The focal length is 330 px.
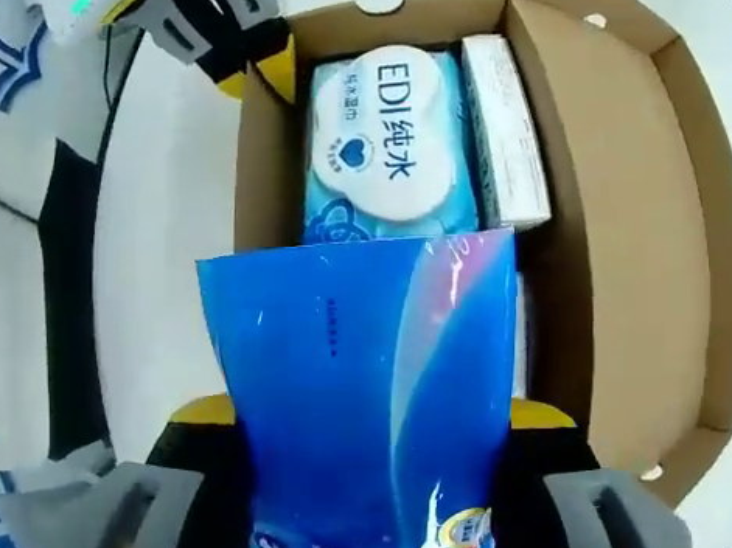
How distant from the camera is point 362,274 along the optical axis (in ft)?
0.265

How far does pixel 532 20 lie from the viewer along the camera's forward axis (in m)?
0.118

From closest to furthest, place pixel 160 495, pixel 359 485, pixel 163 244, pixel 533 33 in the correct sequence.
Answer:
pixel 160 495, pixel 359 485, pixel 533 33, pixel 163 244

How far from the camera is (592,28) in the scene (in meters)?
0.129

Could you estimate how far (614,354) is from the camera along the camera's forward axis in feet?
0.359

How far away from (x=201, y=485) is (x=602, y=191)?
0.572ft

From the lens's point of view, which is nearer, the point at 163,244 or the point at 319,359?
the point at 319,359

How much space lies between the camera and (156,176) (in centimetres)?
25.6

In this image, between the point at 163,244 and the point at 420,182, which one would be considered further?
the point at 163,244

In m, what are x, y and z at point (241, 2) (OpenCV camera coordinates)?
(-0.061, -0.133, 0.111)

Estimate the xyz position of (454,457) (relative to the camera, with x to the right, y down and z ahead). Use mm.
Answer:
(24, 50, 78)

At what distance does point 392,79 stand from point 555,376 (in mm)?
182

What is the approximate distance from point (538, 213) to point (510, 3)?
0.394 feet

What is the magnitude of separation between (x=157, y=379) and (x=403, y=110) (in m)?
0.290

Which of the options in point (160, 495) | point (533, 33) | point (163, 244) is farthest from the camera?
point (163, 244)

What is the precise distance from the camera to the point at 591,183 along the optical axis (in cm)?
11.3

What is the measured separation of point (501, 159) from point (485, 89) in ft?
0.138

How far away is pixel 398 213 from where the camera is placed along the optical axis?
15.4 cm

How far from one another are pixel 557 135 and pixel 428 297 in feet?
0.355

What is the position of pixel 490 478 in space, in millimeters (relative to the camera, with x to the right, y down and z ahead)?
(36, 61, 78)

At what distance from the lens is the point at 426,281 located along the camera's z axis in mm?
80

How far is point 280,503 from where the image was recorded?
81mm

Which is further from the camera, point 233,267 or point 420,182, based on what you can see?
point 420,182
